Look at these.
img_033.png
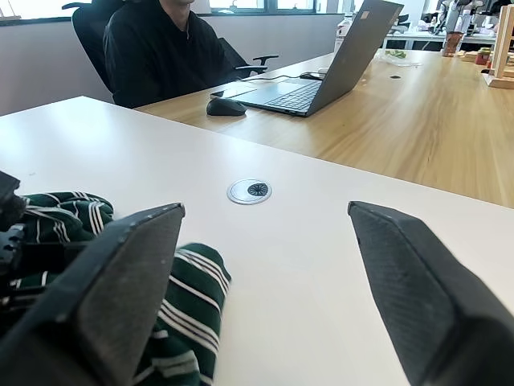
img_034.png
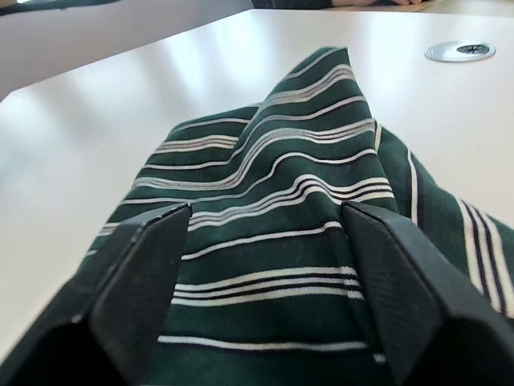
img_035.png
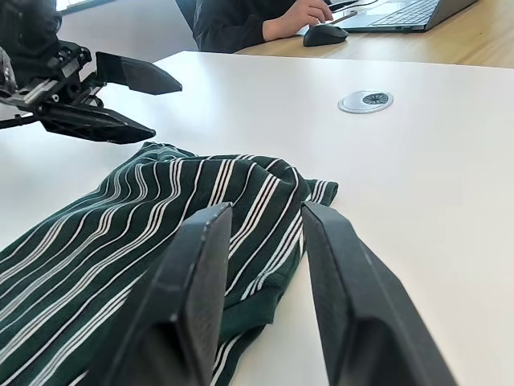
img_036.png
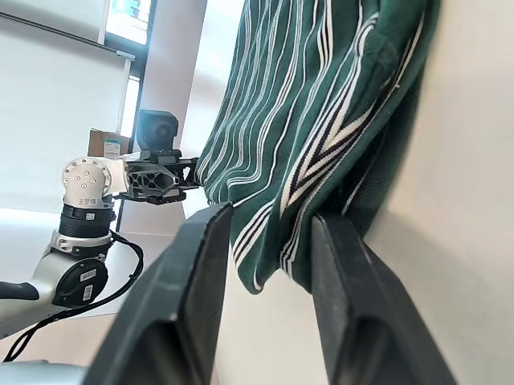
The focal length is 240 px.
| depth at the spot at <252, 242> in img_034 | 0.108 m |
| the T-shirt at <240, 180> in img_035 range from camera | 0.189 m |
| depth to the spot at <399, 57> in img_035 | 0.399 m |
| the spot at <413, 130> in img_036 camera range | 0.078 m |
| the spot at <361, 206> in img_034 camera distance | 0.087 m |
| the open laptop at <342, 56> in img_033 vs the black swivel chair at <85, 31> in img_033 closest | the open laptop |
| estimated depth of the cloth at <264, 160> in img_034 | 0.141 m |
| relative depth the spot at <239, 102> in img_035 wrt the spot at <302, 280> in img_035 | 0.238 m |
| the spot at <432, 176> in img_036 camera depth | 0.075 m |
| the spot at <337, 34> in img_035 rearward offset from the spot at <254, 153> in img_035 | 0.261 m |
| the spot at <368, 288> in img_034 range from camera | 0.078 m |
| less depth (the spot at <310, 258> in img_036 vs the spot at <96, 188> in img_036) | the spot at <310, 258> in img_036 |
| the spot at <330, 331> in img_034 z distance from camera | 0.082 m |
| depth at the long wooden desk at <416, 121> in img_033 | 0.529 m |
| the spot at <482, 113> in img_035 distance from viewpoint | 0.227 m |
